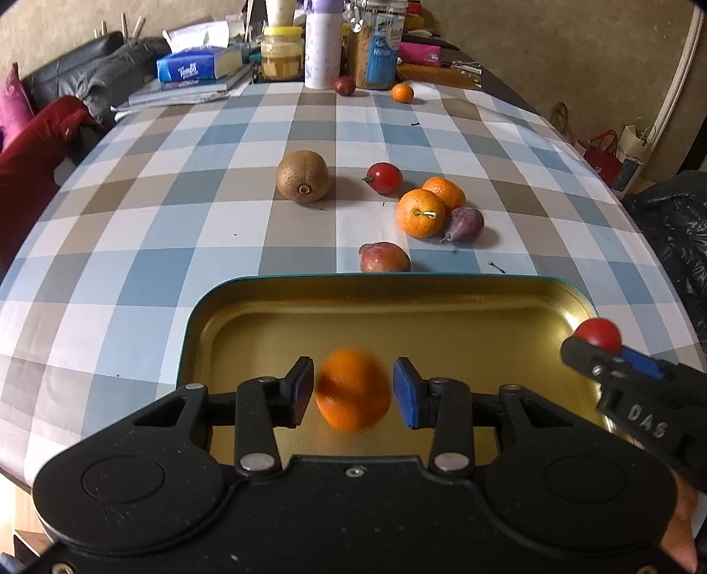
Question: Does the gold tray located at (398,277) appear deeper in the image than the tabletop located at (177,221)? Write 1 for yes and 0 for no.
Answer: 0

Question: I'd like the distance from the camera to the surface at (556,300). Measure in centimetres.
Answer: about 24.6 cm

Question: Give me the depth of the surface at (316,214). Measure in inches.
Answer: about 11.9 in

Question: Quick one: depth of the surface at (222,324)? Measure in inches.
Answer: about 8.6 in

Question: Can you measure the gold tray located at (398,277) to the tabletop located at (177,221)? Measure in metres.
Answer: about 0.222 m

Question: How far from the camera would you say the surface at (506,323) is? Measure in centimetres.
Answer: about 24.3 cm

